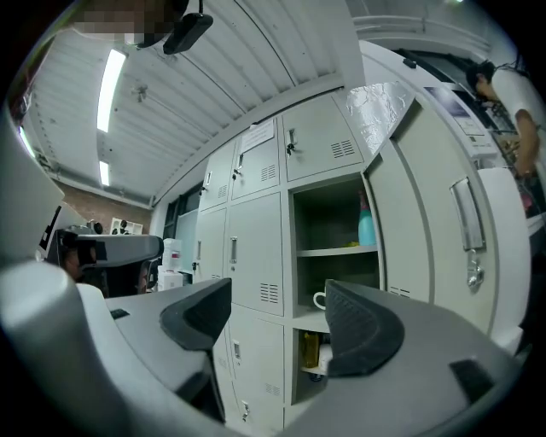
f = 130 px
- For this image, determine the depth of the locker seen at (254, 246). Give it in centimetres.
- 46.1 cm.
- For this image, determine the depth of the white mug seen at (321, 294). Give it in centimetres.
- 36.4 cm.
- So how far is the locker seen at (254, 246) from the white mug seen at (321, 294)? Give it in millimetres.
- 281 mm.
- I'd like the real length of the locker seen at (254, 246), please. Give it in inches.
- 16.2 in.
